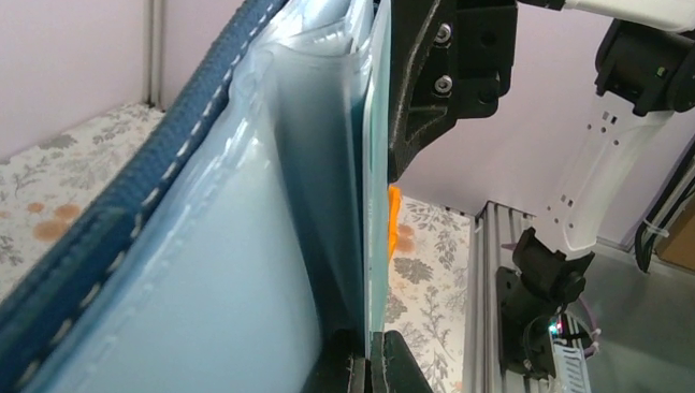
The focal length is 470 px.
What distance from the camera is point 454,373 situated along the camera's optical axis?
1.823 ft

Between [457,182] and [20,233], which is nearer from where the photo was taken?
[20,233]

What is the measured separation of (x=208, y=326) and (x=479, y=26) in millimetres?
167

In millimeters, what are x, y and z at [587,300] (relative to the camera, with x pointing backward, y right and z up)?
(-726, 380, -164)

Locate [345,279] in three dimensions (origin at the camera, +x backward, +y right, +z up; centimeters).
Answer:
(-9.3, 0.0, -1.7)

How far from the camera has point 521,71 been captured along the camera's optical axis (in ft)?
2.592

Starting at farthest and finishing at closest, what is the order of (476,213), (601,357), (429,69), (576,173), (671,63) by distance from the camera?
(476,213)
(601,357)
(576,173)
(671,63)
(429,69)

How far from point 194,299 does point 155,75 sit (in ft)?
3.273

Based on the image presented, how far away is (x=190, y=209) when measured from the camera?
6.5 centimetres

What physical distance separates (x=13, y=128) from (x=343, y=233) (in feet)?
2.547

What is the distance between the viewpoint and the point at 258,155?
75 millimetres

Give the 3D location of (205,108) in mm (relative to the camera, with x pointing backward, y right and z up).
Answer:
(-69, -21, 13)

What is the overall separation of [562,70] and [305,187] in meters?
0.812

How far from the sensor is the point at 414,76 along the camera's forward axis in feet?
0.491

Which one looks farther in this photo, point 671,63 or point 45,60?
point 45,60

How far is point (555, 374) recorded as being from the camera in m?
0.578

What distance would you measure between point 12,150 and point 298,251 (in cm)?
78.8

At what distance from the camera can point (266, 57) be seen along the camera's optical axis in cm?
7.6

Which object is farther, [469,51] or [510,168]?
[510,168]

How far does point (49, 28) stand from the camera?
68.2cm

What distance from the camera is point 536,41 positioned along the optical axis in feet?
2.498

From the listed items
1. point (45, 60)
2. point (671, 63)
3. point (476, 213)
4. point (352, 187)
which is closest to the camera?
point (352, 187)

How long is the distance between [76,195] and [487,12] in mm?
648
